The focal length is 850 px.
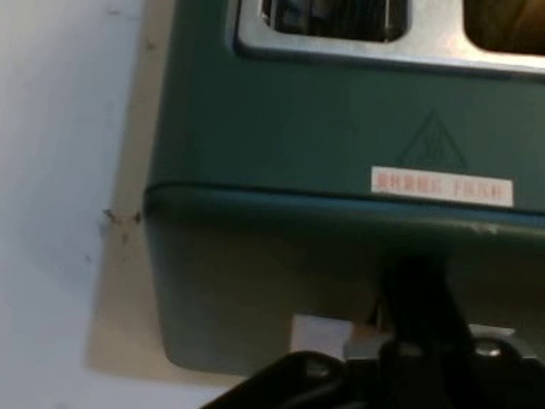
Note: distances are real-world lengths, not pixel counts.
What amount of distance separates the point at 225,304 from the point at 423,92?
0.268 feet

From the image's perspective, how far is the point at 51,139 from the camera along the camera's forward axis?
37.7 centimetres

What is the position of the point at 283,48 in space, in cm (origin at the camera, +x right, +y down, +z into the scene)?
(0.3, -3.6, 19.6)

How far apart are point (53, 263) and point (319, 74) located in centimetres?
19.4

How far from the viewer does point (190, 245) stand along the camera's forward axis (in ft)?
0.639

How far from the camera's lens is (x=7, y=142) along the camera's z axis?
1.231 ft

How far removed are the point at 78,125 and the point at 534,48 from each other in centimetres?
22.1

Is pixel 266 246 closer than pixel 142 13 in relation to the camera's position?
Yes

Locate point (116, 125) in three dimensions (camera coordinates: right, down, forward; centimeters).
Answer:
(-7.0, -3.6, 38.1)

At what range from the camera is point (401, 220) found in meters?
0.182

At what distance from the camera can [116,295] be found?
1.140 feet

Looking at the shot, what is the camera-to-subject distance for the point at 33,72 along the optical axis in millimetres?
391

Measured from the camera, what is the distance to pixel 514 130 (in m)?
0.191

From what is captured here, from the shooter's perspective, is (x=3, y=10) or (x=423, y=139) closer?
(x=423, y=139)

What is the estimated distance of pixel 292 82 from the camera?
194 mm

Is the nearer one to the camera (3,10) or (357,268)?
(357,268)

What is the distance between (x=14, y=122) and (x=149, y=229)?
8.23 inches

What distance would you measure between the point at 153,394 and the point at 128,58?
15.7cm

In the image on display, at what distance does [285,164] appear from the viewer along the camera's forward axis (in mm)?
186

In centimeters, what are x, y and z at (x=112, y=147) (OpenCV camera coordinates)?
(-7.1, -2.5, 37.6)

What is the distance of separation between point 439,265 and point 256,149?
0.048 metres
